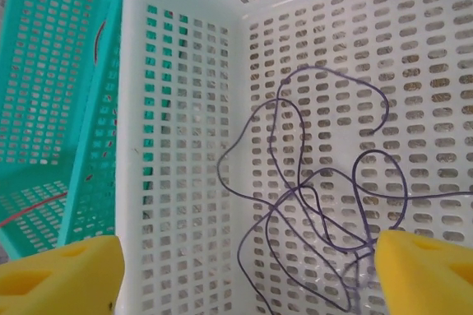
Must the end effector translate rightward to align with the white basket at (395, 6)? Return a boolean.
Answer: True
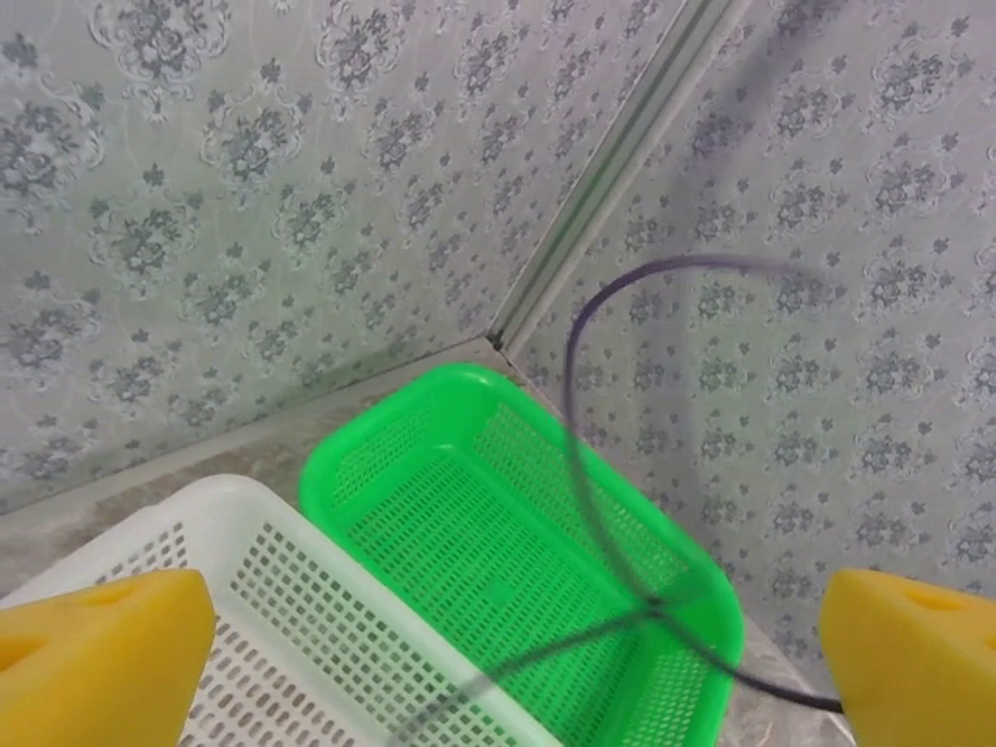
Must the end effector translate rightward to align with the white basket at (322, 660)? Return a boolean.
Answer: False
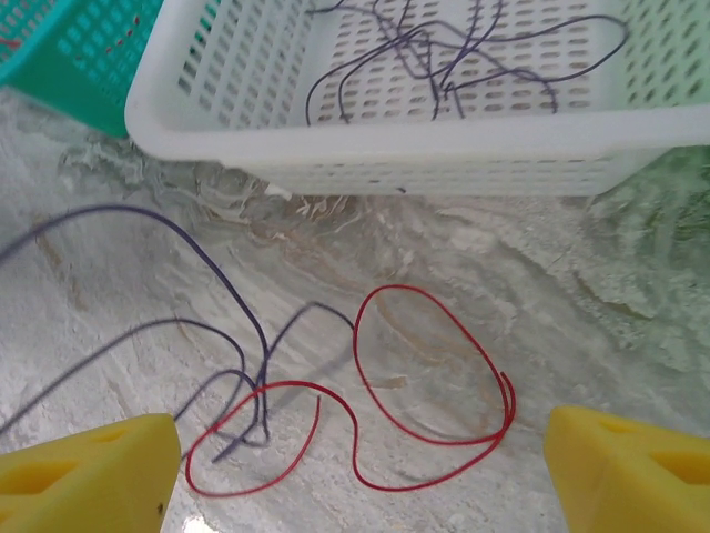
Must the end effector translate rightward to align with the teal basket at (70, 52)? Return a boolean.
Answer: False
